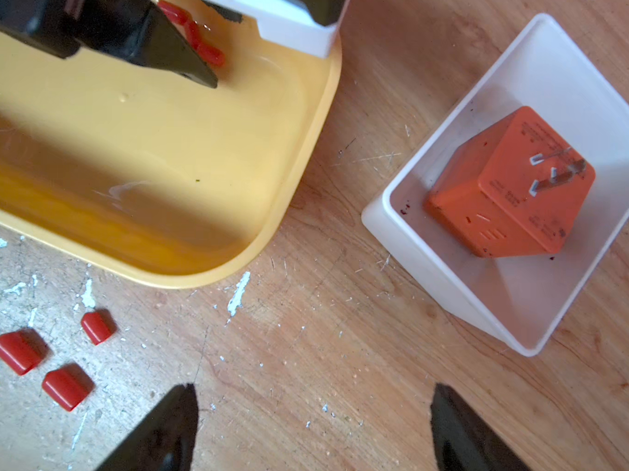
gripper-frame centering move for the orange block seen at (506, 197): right: 0.100m, then up: 0.027m
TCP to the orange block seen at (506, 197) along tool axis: 0.096m
